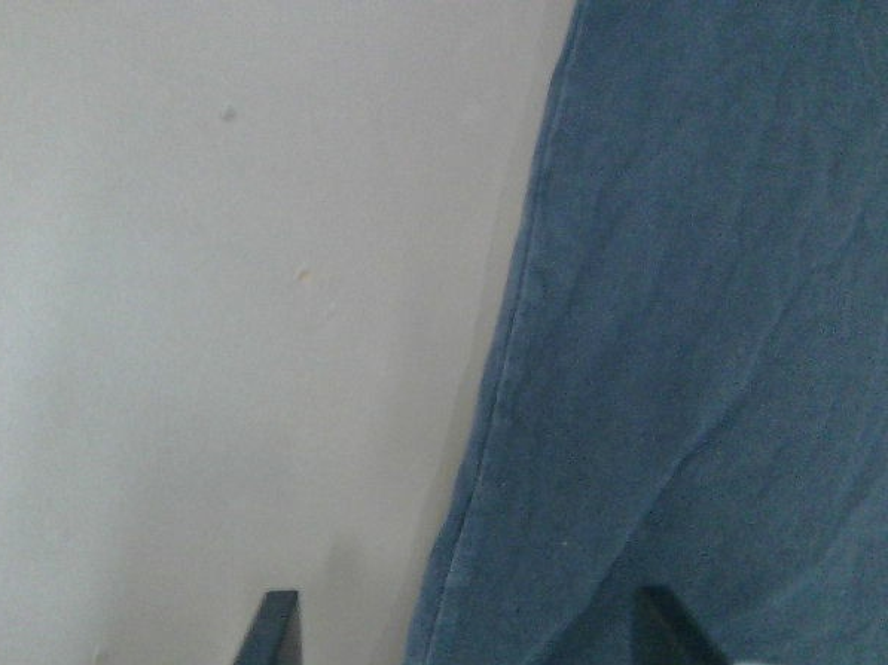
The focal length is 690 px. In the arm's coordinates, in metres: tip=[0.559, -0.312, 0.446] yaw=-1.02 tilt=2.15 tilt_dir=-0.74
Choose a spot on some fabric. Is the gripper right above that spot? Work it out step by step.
Fabric: at (681, 432)
Where the gripper would land: (469, 606)
Offset right in the image: about 0.087 m
Offset up in the image: about -0.017 m, after correcting for the viewing angle (in raw pixels, the point is above the landing spot)
Image right, in the arm's axes = (cos(yaw), sin(yaw)) = (cos(-1.02), sin(-1.02)) = (0.523, -0.852)
Image up, in the arm's axes = (-sin(yaw), cos(yaw)) = (0.852, 0.523)
Move = offset right * image right + offset up * image up = 0.087 * (0.523, -0.852) + (-0.017) * (0.852, 0.523) = (0.031, -0.083) m
Target = tip + move = (0.559, -0.312) + (0.031, -0.083) = (0.590, -0.395) m
Distance to move = sqrt(0.031^2 + (-0.083)^2) = 0.089 m
Lined up (within 0.02 m)? 0.089 >= 0.02, so no
